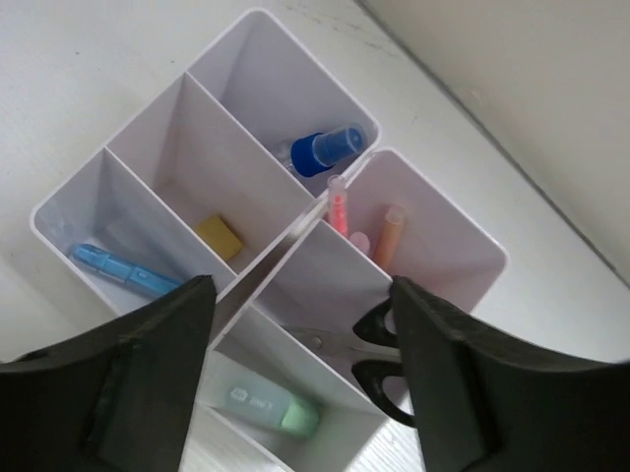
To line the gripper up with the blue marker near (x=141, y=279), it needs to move 103 millimetres to the left.
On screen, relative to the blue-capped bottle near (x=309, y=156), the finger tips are lower.
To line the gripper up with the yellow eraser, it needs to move 69 millimetres to the left.
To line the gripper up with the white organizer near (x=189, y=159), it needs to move 77 millimetres to the left.
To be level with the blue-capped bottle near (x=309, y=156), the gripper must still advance 92 millimetres.
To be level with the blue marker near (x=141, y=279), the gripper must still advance 49 millimetres.
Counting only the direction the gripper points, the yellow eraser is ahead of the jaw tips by 97 millimetres.
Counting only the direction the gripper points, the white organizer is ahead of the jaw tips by 116 millimetres.
